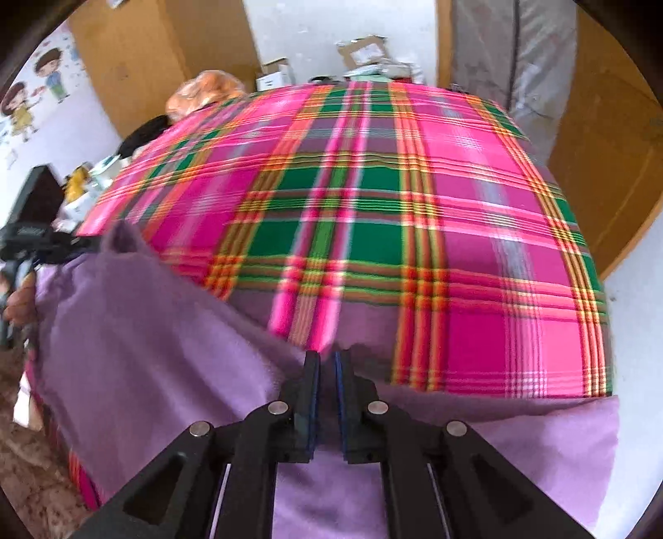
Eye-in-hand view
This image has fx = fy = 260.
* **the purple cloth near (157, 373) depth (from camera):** 4.9 inches.
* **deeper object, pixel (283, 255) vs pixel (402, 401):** Pixel (283, 255).
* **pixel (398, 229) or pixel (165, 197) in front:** Pixel (398, 229).
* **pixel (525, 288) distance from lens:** 5.4 inches.
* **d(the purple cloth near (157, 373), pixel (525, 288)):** 9.7 inches.
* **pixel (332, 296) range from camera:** 6.1 inches.
